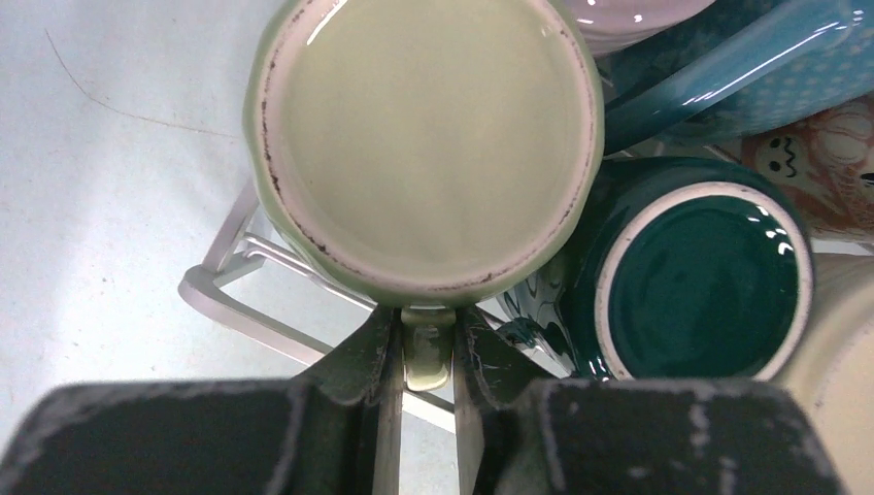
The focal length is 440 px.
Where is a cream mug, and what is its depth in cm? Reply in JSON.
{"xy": [423, 119], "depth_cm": 9.4}
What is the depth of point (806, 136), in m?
0.180
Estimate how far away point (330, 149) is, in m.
0.092
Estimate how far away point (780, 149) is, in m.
0.192
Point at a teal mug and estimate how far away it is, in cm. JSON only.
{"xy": [669, 296], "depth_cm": 12.8}
